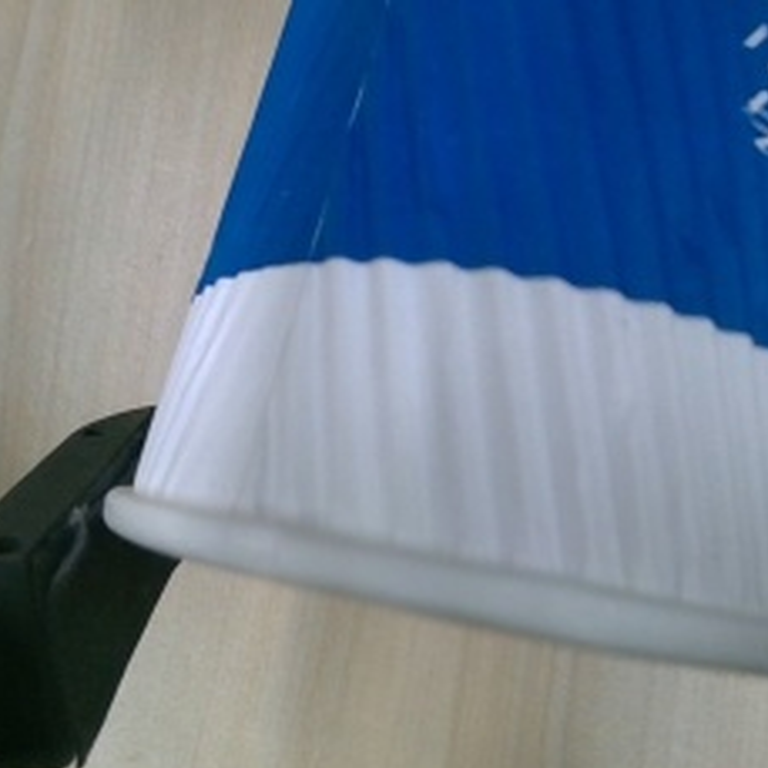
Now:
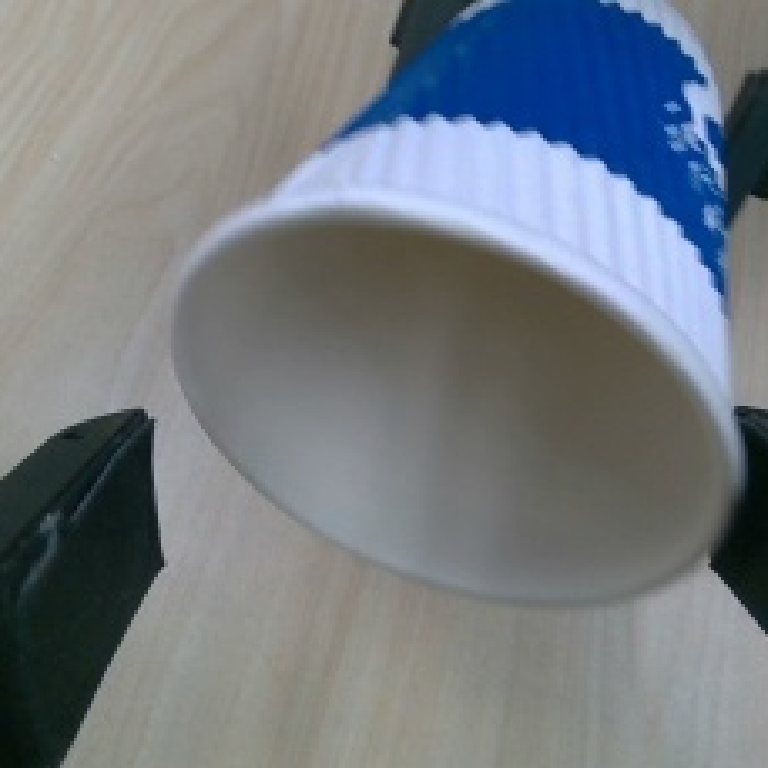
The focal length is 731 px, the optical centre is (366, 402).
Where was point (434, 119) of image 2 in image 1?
moved
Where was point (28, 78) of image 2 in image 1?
out of view
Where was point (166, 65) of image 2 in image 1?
out of view
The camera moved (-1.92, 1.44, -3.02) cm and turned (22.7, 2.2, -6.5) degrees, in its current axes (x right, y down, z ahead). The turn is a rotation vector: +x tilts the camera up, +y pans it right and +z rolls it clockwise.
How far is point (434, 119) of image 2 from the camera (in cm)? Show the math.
Same point in image 1: it moved, so can't triangulate
Depth by eye ≈ 9.2 cm
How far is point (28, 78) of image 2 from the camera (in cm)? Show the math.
Same point in image 1: out of view, so can't triangulate
Depth by eye ≈ 24.8 cm
